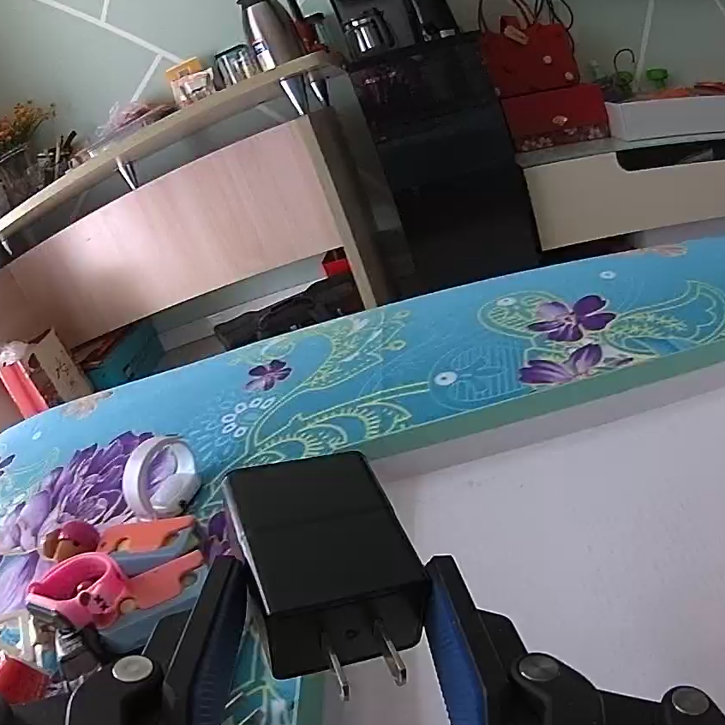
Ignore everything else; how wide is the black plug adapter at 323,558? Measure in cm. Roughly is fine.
4 centimetres
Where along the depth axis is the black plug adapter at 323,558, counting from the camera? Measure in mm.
116 millimetres
